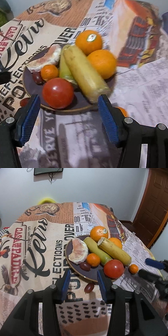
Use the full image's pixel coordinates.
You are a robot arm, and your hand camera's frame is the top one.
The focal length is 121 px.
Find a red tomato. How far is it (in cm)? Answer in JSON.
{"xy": [58, 93], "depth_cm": 16.9}
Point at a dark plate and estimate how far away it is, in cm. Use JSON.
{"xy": [31, 82], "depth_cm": 23.6}
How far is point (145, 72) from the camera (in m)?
0.223
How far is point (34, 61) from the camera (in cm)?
26.7
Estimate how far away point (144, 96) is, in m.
0.188
